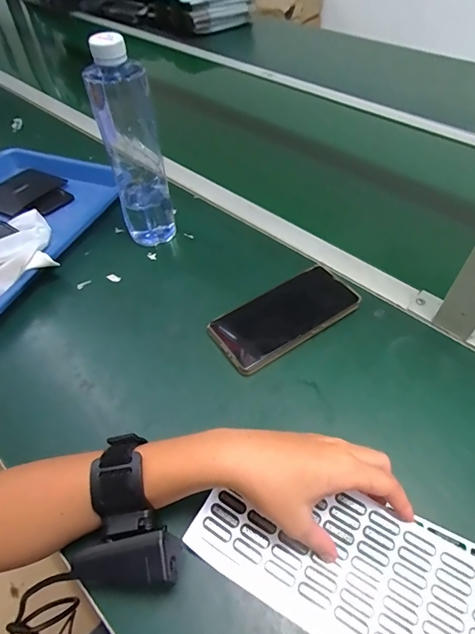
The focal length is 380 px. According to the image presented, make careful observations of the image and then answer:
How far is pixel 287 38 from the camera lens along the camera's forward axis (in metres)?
1.30

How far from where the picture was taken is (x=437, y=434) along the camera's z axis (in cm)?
34.9

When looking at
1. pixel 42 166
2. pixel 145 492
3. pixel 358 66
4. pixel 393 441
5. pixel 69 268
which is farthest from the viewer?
pixel 358 66

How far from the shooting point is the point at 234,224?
1.693 feet

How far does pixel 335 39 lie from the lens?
1331mm

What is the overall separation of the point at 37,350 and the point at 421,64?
1.58m

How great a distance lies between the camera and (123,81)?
38.0cm

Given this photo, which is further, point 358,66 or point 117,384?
point 358,66

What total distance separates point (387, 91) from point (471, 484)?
5.054 ft

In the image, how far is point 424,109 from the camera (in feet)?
4.82

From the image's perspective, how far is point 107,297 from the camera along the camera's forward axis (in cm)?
46.7

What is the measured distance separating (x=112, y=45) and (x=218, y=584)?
0.46 m

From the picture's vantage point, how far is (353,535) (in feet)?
0.96

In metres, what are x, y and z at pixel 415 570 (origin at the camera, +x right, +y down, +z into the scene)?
(0.128, 0.183, 0.278)

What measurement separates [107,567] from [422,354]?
34.0 centimetres

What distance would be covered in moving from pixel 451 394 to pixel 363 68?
1431 millimetres

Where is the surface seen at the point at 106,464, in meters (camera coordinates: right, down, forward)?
(-0.091, 0.102, 0.266)

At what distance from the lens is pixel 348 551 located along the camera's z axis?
0.29 m

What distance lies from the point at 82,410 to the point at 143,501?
0.15m

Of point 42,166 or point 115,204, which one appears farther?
point 42,166

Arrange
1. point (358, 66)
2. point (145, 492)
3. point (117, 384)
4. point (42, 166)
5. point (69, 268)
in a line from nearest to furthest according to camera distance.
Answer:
point (145, 492), point (117, 384), point (69, 268), point (42, 166), point (358, 66)

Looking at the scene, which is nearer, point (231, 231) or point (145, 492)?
point (145, 492)

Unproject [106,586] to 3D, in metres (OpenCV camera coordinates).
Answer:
(-0.088, 0.181, 0.259)
